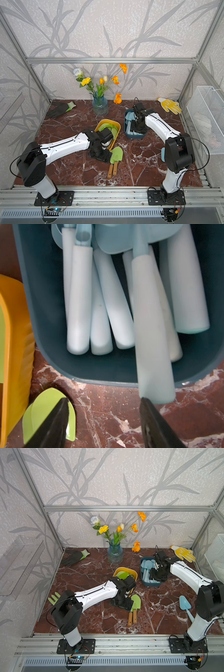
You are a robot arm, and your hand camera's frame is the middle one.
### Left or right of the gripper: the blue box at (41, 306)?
left

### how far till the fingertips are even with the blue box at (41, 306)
0.074 m

